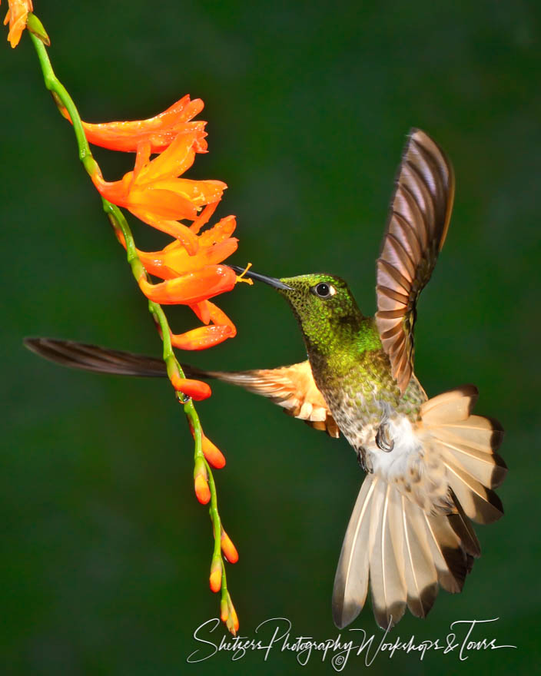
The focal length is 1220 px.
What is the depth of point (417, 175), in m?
0.312
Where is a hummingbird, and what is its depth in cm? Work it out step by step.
Position in the image: (375, 409)
Endpoints: (409, 133), (425, 613)
Span in the image = √((425 - 409)² + (613 - 133)²) = 480 px
Actual span ≈ 14.8 cm
Distance = focal length · actual span / span in the image = 1220 · 14.8 / 480 = 37.6 cm
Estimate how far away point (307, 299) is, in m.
0.366
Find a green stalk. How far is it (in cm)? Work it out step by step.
Position in the image: (134, 268)
Endpoints: (33, 14), (227, 595)
Span in the image = √((227 - 33)² + (595 - 14)²) = 613 px
Actual span ≈ 15.0 cm
Distance = focal length · actual span / span in the image = 1220 · 15.0 / 613 = 29.9 cm
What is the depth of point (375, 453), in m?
0.385
